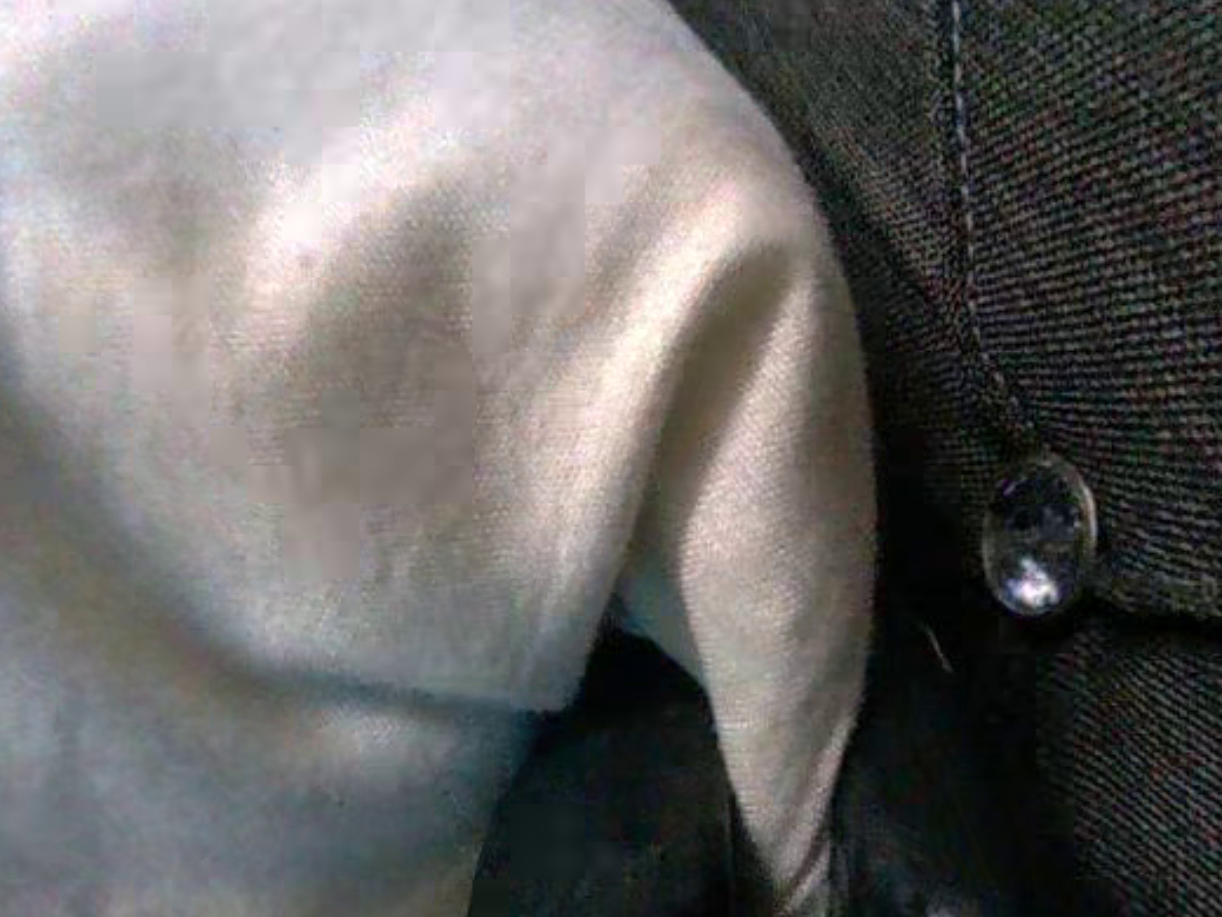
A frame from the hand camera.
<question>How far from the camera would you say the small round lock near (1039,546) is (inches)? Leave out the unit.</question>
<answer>2.8</answer>
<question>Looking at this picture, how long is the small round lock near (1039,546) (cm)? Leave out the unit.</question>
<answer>1.2</answer>
